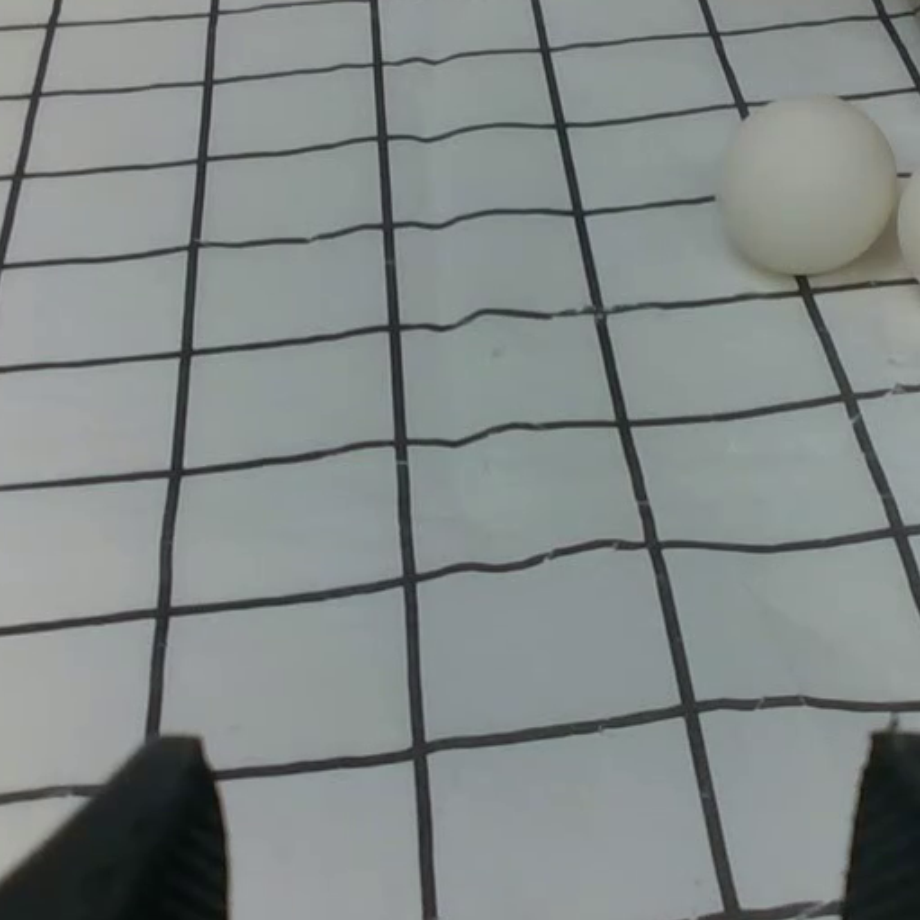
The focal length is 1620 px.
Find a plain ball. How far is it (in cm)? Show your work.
Location: (809, 186)
Edge pixels: (716, 191), (896, 182)
Apparent size = sqrt((896 - 716)**2 + (191 - 182)**2) = 180 px
True size ~ 4.0 cm
Distance = focal length * true size / apparent size = 1620 * 4.0 / 180 = 36.0 cm
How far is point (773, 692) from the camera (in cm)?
29.1
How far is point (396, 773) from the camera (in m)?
0.284
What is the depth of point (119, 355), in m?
0.373
